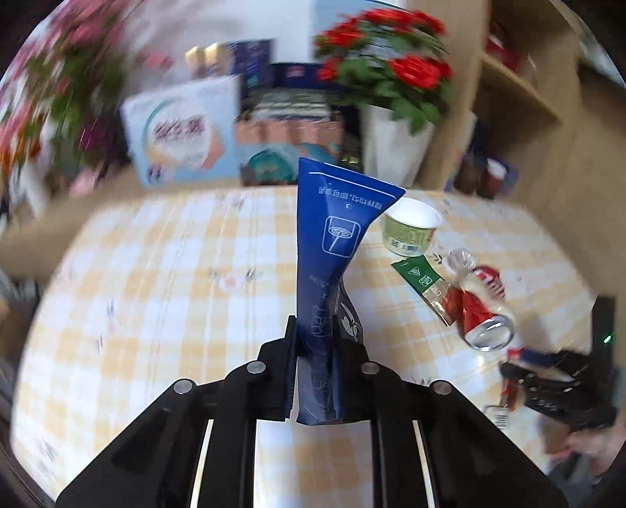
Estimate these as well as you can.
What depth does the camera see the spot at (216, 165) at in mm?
476 mm.
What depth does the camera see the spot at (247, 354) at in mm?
211 mm.
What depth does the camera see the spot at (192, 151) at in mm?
443 mm.
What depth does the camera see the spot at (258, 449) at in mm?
149 mm.
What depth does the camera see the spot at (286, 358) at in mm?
85 mm.
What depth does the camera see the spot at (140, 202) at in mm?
388 mm.
